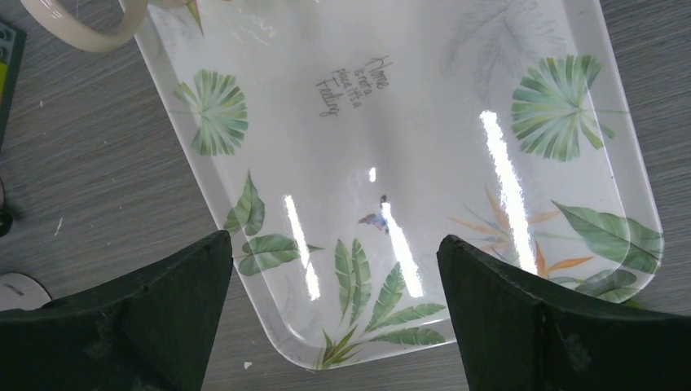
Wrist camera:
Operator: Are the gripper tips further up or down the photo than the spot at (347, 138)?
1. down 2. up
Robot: 1
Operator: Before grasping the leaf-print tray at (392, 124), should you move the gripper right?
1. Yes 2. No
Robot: 1
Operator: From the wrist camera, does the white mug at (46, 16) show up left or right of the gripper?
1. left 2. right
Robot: 1
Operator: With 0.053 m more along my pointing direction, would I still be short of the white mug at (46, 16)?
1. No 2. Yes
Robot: 2
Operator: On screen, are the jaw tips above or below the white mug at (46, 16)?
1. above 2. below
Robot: 2
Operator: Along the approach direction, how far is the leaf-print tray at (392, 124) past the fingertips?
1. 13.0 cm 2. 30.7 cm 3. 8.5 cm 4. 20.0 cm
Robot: 1
